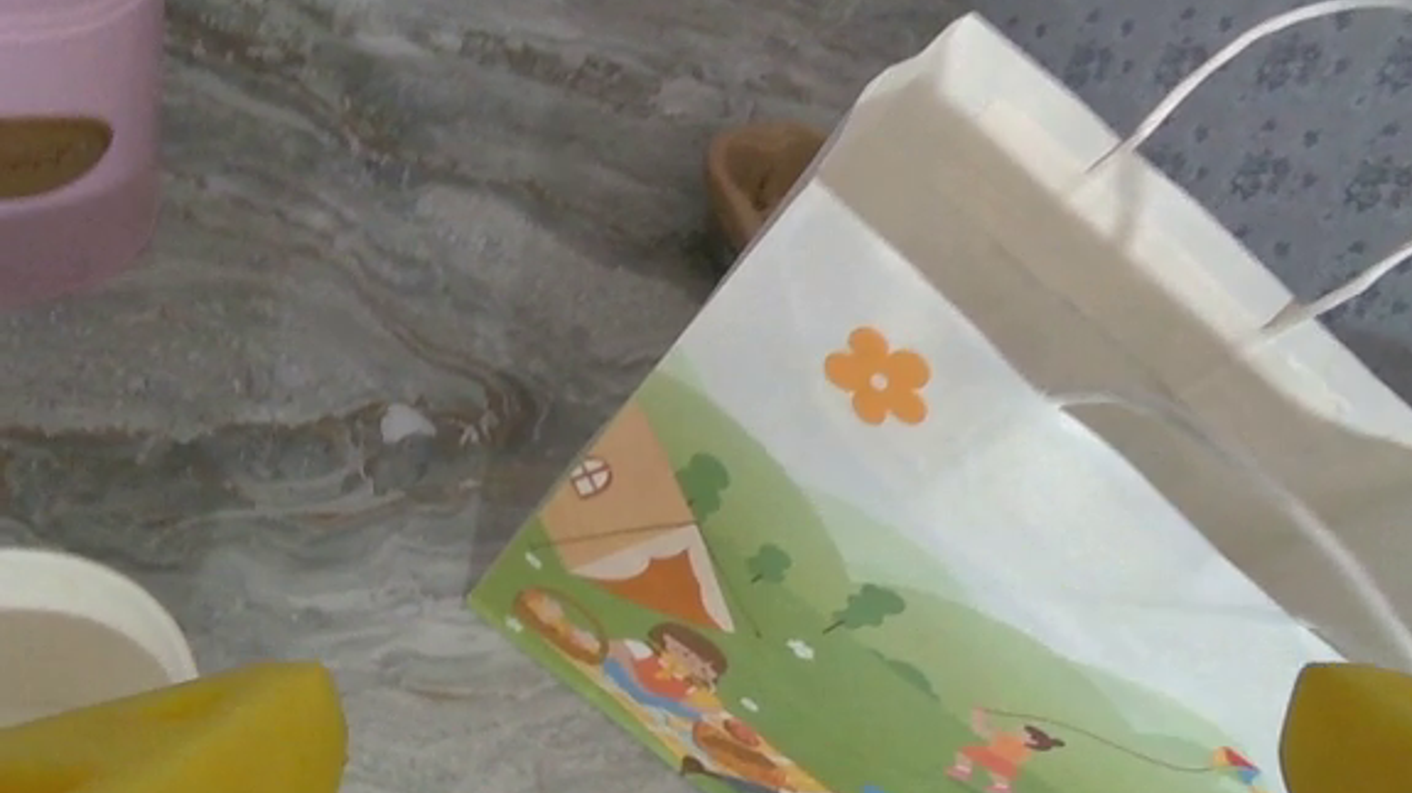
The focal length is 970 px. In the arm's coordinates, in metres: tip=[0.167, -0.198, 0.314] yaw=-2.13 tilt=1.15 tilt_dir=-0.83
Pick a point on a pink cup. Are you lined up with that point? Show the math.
Pink cup: pixel (79, 33)
Where the gripper would land, going straight down: below the image
Error right in the image ≈ -0.145 m
Error up in the image ≈ 0.208 m
Image right, in the arm's axes = (cos(yaw), sin(yaw)) = (cos(-2.13), sin(-2.13)) = (-0.531, -0.848)
Image up, in the arm's axes = (-sin(yaw), cos(yaw)) = (0.848, -0.531)
Move = error right × image right + error up × image up = -0.145 × (-0.531, -0.848) + 0.208 × (0.848, -0.531) = (0.253, 0.013) m
New position = tip + move = (0.167, -0.198) + (0.253, 0.013) = (0.420, -0.185) m
Length of the move = √(0.253² + 0.013²) = 0.253 m
Lined up (within 0.02 m)? 0.253 ≥ 0.02, so no
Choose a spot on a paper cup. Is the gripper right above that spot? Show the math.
Paper cup: pixel (84, 637)
Where the gripper would land, going straight down: below the image
Error right in the image ≈ -0.086 m
Error up in the image ≈ 0.054 m
Image right, in the arm's axes = (cos(yaw), sin(yaw)) = (cos(-2.13), sin(-2.13)) = (-0.531, -0.848)
Image up, in the arm's axes = (-sin(yaw), cos(yaw)) = (0.848, -0.531)
Move = error right × image right + error up × image up = -0.086 × (-0.531, -0.848) + 0.054 × (0.848, -0.531) = (0.091, 0.044) m
New position = tip + move = (0.167, -0.198) + (0.091, 0.044) = (0.258, -0.154) m
Length of the move = √(0.091² + 0.044²) = 0.101 m
Lined up (within 0.02 m)? 0.101 ≥ 0.02, so no
